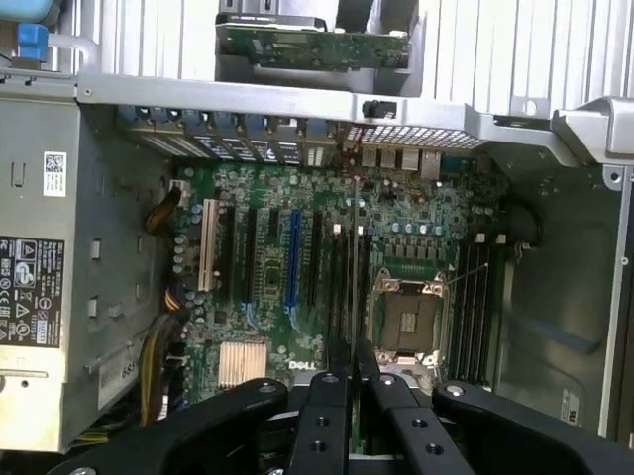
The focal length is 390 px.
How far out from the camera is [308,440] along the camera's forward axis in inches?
3.09

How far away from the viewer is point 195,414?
90 mm

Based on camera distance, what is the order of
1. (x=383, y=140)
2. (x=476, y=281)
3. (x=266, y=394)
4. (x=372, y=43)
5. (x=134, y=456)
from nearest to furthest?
(x=134, y=456) → (x=266, y=394) → (x=383, y=140) → (x=372, y=43) → (x=476, y=281)

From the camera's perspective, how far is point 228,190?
374 mm

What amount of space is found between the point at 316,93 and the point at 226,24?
0.484ft

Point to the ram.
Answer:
[354, 256]

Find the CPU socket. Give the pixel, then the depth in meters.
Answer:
(407, 318), 0.380 meters

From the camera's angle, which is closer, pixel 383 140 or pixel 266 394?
pixel 266 394

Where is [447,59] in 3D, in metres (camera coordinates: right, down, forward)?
(0.134, -0.186, 0.395)

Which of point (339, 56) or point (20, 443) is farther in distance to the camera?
point (339, 56)

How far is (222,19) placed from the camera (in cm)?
31.4

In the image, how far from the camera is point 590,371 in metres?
0.26

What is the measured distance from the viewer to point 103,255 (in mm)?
265

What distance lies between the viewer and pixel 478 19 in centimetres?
39.5

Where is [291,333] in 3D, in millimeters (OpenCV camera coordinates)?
(-24, 89, 378)

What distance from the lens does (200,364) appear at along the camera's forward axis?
0.38 metres

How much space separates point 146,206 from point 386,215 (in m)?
0.22

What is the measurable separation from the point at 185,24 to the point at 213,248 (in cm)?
22.8

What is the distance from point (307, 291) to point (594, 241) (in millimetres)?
234
